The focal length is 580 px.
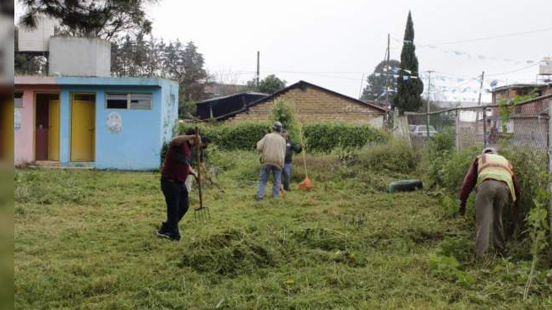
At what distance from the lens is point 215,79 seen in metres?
49.8

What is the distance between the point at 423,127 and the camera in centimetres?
2052

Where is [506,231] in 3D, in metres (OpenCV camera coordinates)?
(3.06, 1.01, 7.57)

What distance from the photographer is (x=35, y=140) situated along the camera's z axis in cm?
1932

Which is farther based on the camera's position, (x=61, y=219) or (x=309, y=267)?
(x=61, y=219)

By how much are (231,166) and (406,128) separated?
5717mm

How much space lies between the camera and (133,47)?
129 ft

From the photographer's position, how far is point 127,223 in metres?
9.63

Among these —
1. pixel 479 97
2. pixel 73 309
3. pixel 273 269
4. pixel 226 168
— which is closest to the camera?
pixel 73 309

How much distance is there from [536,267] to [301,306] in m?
2.73

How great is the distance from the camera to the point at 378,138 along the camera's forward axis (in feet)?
74.2

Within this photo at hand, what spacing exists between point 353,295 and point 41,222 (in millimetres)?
6128

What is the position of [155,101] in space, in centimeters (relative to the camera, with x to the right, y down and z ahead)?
(-390, -172, 1889)

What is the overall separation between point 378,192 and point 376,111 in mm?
16292

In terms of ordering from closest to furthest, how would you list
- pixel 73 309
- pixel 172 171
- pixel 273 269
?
pixel 73 309
pixel 273 269
pixel 172 171

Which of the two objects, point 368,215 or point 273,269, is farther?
point 368,215

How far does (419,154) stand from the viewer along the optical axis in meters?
16.5

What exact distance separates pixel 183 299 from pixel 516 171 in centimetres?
486

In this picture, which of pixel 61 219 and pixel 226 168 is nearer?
pixel 61 219

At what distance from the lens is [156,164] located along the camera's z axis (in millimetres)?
18949

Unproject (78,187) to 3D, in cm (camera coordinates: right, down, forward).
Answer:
(-452, 75, 1346)

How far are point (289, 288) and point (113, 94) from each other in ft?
48.0

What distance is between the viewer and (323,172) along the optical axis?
54.5ft
